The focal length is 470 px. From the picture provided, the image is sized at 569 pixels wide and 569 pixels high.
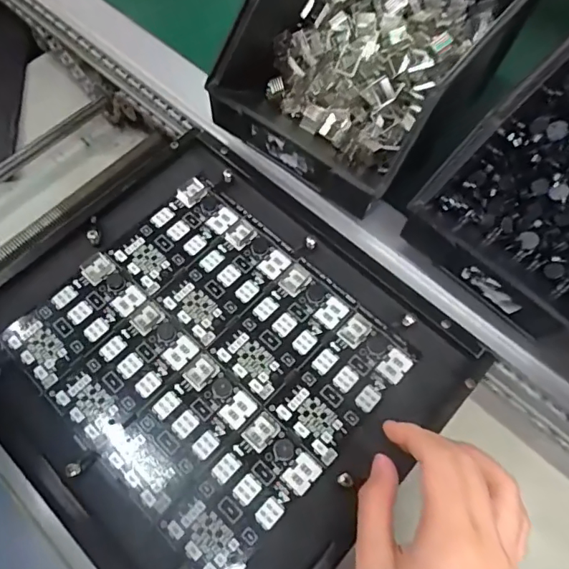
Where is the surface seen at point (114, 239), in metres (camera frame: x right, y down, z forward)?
(-0.136, -0.035, 0.357)

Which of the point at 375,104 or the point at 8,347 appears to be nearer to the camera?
the point at 8,347

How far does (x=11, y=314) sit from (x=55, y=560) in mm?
166

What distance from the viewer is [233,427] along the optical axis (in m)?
0.313

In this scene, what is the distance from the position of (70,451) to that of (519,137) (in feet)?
1.239

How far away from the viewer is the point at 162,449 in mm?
300

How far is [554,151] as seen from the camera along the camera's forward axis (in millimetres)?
362

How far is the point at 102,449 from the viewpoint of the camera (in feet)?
0.966

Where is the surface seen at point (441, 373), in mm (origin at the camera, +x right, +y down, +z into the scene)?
(106, 63, 346)

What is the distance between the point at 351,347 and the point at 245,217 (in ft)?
0.434

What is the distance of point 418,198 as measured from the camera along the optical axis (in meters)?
0.317

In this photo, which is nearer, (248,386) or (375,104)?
(248,386)

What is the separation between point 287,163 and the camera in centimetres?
35.5

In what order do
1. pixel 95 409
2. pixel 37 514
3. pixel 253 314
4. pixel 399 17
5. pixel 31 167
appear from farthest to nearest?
1. pixel 31 167
2. pixel 399 17
3. pixel 253 314
4. pixel 95 409
5. pixel 37 514

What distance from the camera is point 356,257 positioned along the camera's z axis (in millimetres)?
388

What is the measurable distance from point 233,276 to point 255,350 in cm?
6.1

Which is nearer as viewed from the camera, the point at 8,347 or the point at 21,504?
the point at 21,504

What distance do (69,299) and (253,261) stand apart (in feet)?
0.469

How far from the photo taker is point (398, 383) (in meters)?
0.341

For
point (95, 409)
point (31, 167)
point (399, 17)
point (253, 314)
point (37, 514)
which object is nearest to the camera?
point (37, 514)

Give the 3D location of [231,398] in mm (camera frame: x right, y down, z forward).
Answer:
(-38, 79, 319)

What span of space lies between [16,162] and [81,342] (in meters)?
0.272

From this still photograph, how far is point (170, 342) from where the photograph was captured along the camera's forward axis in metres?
0.329
